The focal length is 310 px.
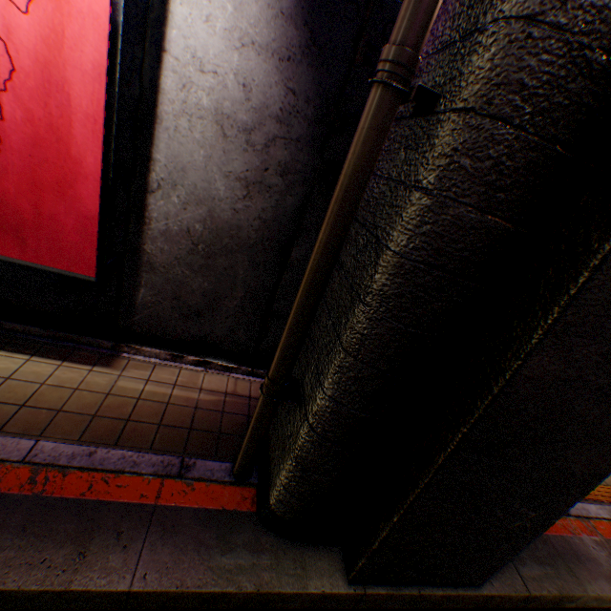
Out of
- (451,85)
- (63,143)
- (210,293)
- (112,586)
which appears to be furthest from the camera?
(210,293)

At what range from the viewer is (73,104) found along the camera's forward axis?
8.51ft

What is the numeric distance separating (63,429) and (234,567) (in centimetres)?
220

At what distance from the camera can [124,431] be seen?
133 inches

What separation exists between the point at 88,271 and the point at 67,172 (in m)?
0.98

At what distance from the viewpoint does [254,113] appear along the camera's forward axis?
334 centimetres

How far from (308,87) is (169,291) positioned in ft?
9.84

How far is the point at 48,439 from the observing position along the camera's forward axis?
303 centimetres

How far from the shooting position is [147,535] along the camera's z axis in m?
2.64

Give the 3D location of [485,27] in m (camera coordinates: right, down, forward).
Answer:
(0.91, -1.41, 1.54)

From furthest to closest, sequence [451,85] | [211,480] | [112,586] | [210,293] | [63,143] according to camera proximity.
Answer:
[210,293], [211,480], [63,143], [112,586], [451,85]

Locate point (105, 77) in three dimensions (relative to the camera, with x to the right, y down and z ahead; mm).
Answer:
(-1660, -1889, 2535)

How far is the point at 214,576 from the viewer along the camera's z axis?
2551mm

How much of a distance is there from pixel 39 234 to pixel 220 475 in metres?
3.08

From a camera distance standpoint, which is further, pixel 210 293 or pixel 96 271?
pixel 210 293

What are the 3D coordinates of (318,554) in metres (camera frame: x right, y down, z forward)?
(0.12, 2.41, 2.96)

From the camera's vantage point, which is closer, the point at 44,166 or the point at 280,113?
the point at 44,166

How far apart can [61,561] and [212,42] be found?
469cm

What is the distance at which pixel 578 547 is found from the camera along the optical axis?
4.06 m

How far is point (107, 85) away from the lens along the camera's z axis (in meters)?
2.57

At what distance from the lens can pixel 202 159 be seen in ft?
11.4

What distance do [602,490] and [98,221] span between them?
27.9 feet

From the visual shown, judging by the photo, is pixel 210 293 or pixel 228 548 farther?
pixel 210 293
